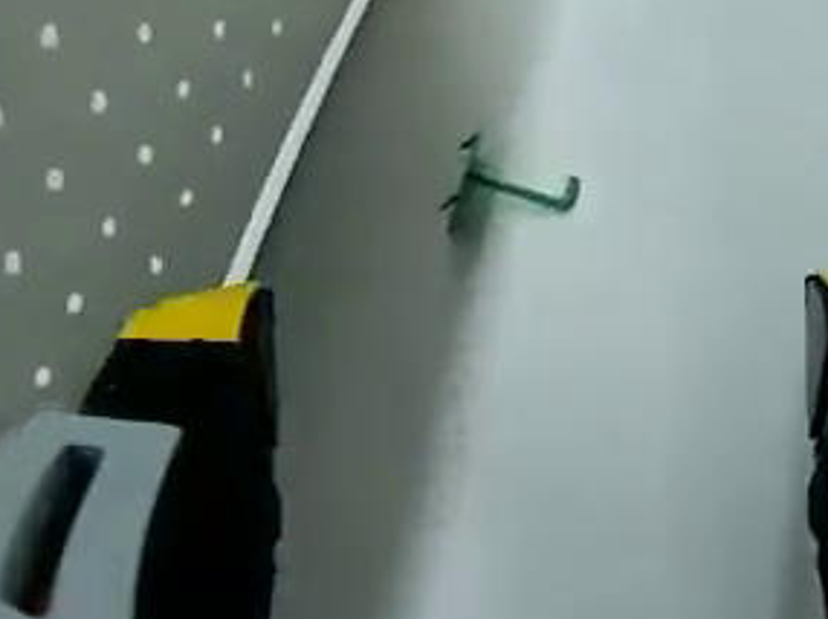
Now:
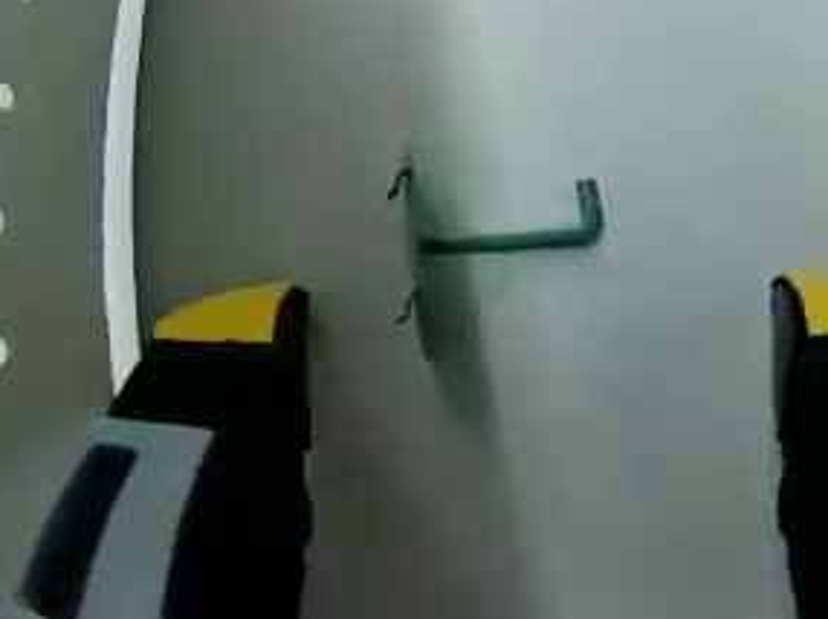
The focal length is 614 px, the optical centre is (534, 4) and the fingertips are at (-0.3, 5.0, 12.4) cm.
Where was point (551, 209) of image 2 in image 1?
[549, 184]
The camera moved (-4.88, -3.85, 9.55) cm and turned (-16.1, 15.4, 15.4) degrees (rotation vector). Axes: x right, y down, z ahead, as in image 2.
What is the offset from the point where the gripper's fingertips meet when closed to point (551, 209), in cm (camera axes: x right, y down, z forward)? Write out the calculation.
Match in image 1: (549, 184)
Lens distortion: small
Without the rotation = (549, 184) rotated by (16.1, -15.4, -15.4) degrees = (409, 21)
Shift in y = 21 - 209 = -188 px
Pixels from centre = 21 - 4 = 17 px
Depth = (focal length * move down - pixels from centre * move ahead) / shift = (614 * (-3.85) - 17 * 9.55) / (-188) = (-2363.9 - 162.35) / (-188) = -2526.25 / (-188) = 13.4 cm
Right of the camera ~ 0.4 cm
Down from the camera ~ 4.7 cm
From the fingertips = (right, down, depth) - fingertips = (0.4, 4.7, 13.4) - (-0.3, 5.0, 12.4) = (0.7, -0.3, 1.0) cm
Would closing now pinch that exact spot? maybe
